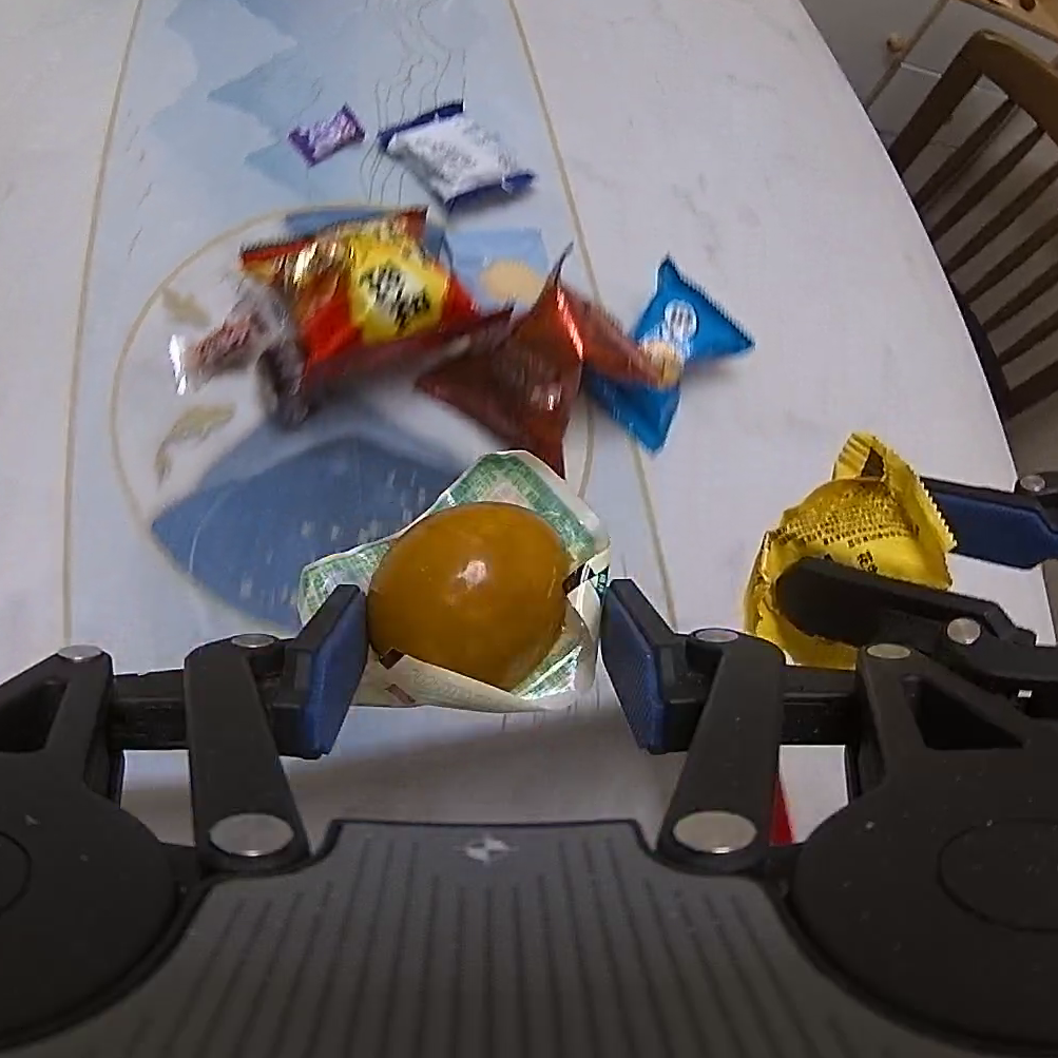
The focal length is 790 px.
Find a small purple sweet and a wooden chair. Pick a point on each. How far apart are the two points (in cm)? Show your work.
Small purple sweet: at (327, 134), depth ≈ 46.2 cm
Wooden chair: at (1039, 204), depth ≈ 87.4 cm
Offset across the image ≈ 88.0 cm
Depth offset = 87.4 - 46.2 = 41.2 cm
Total distance = √(offset across the image² + depth offset²) = √(88.0² + 41.2²) = 97.2 cm
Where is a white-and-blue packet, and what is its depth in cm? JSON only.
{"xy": [455, 151], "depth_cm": 46.5}
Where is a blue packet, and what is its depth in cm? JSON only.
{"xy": [670, 345], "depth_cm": 41.0}
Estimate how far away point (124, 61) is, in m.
0.469
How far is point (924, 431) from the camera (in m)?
0.472
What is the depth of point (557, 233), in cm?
47.4
